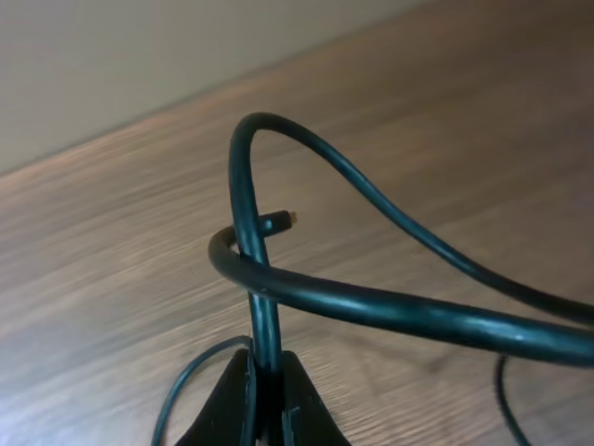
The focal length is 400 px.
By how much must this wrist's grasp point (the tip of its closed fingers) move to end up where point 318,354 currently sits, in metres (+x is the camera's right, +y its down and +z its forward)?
(0.023, 0.062, 0.202)

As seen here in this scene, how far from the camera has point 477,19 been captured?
1.506ft

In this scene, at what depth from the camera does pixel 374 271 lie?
0.325 meters

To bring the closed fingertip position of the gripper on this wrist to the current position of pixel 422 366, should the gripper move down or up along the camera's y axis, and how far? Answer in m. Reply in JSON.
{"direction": "down", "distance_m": 0.066}

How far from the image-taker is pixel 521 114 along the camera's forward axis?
1.280 feet

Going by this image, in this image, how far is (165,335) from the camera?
310 millimetres

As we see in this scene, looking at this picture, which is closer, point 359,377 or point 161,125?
point 359,377

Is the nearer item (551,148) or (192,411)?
(192,411)

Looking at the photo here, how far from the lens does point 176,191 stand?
14.84 inches

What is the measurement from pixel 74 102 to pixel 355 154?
28.0 centimetres

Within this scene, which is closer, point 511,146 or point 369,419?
point 369,419

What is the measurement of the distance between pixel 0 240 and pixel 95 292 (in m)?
0.125

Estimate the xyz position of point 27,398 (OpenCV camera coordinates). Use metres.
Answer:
(-0.208, 0.135, 0.292)

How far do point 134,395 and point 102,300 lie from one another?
8.6 centimetres

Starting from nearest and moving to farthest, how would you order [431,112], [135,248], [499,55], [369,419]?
[369,419] → [135,248] → [431,112] → [499,55]

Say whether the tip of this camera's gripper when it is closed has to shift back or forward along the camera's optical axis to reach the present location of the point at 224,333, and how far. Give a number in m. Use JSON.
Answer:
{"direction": "forward", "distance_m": 0.213}

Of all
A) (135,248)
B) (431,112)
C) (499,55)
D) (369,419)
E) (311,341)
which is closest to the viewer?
(369,419)

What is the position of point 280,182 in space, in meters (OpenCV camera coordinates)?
(-0.016, -0.037, 0.372)

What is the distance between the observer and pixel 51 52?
0.334 metres

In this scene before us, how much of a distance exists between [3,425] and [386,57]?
0.485 m

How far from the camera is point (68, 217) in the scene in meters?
0.371

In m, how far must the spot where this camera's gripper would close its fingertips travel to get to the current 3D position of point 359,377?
0.214

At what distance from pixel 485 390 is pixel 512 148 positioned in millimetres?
213

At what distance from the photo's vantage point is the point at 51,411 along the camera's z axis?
0.286 metres

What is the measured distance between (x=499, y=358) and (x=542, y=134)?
212mm

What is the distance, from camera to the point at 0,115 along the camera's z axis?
354 mm

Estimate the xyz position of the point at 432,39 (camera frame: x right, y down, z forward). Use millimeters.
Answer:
(148, -202, 450)
